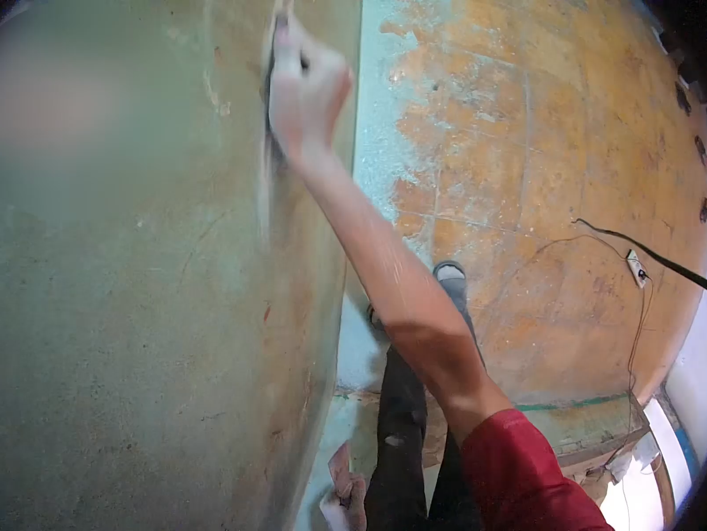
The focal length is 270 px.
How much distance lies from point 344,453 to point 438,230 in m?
0.733

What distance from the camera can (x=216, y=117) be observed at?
13.0 cm

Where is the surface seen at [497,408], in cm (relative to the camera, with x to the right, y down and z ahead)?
(12.8, 12.0, 18.7)

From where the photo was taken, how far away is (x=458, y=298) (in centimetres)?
83.0

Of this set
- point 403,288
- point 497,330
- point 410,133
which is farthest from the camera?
point 497,330

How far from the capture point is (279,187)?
9.85 inches

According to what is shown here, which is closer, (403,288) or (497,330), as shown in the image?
(403,288)

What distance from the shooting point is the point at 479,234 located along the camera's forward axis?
0.855 meters

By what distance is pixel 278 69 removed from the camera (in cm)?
16.9

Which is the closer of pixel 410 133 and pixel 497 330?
pixel 410 133

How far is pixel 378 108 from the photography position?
29.35 inches

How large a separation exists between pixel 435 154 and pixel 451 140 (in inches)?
2.92

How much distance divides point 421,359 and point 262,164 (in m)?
0.229

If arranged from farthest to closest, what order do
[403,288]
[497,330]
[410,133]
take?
[497,330], [410,133], [403,288]

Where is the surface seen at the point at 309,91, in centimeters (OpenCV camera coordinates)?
(-3.1, -13.5, 17.7)

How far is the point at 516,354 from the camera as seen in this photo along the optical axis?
3.278 feet

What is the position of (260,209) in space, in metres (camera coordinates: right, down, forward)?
(-0.078, -0.048, 0.217)

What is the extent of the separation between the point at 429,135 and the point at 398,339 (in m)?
0.732

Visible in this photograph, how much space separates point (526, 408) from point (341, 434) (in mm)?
974

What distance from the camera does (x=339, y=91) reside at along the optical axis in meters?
0.191

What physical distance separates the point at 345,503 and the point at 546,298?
3.424ft

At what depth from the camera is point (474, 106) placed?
71.0 centimetres
